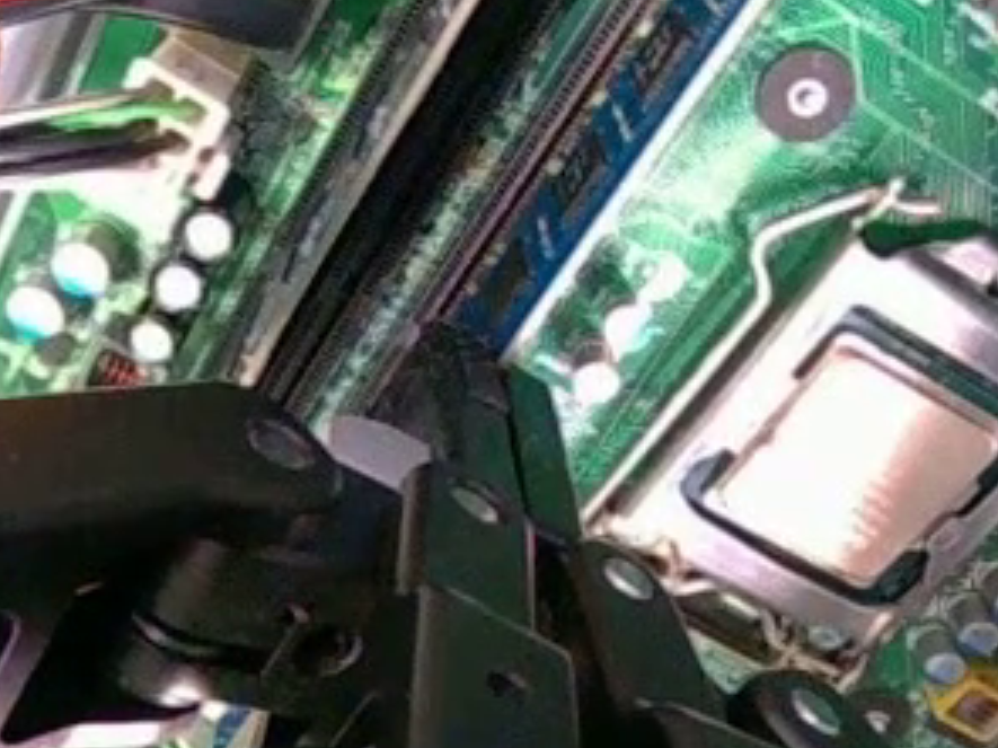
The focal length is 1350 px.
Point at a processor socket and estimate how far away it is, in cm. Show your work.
Position in the image: (837, 458)
Opposite edges: (717, 588), (992, 298)
Apparent span = sqrt((992 - 717)**2 + (588 - 298)**2) = 400 px
Real span ~ 5.6 cm
Depth = focal length * real span / apparent span = 1350 * 5.6 / 400 = 18.9 cm
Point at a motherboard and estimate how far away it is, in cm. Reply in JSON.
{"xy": [952, 201], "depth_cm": 17.3}
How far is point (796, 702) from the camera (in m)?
0.12
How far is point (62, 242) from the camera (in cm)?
18.0
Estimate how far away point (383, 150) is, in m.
0.16
